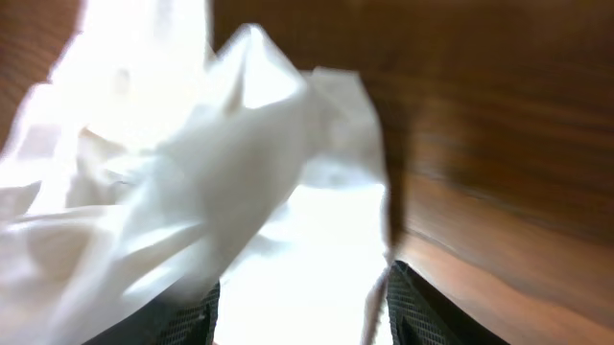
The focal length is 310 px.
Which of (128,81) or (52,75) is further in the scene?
(52,75)

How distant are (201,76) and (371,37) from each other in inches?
3.76

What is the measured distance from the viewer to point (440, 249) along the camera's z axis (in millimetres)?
131

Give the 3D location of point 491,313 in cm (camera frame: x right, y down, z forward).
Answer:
(7.6, 5.8, 12.4)

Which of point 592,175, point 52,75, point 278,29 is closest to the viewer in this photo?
point 592,175

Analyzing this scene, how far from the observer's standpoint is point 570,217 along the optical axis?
11.0cm

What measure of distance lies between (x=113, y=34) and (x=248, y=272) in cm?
18.4

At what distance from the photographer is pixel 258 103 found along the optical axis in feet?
0.51

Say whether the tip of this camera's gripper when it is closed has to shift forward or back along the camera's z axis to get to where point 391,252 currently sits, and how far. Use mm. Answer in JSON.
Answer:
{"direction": "forward", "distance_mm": 46}

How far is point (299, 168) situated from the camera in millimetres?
153

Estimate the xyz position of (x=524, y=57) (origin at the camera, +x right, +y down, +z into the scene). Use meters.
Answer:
(0.080, -0.041, 0.111)

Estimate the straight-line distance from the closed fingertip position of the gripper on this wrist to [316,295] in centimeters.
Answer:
7.0

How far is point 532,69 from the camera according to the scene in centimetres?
11.1

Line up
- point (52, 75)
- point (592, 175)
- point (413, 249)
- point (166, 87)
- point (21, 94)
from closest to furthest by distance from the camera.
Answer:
point (592, 175) < point (413, 249) < point (166, 87) < point (52, 75) < point (21, 94)

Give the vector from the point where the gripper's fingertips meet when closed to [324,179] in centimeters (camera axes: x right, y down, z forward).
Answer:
(1.0, -3.1, 5.4)

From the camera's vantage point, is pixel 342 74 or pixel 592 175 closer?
pixel 592 175

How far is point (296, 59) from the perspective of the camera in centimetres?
15.3

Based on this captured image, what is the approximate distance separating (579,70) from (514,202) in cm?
5.0

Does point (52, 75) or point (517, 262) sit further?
point (52, 75)

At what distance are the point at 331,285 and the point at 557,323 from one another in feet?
0.29

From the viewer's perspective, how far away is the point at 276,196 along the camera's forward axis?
159 millimetres

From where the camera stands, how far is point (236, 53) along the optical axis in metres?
0.16

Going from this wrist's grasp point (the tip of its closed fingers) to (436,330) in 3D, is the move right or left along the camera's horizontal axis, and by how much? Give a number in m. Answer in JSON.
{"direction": "right", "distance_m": 0.027}

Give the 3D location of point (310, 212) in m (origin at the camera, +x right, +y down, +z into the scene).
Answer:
(0.003, 0.020, 0.153)

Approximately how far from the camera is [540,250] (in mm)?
115

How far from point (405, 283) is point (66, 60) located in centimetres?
28.9

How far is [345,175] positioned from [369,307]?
64mm
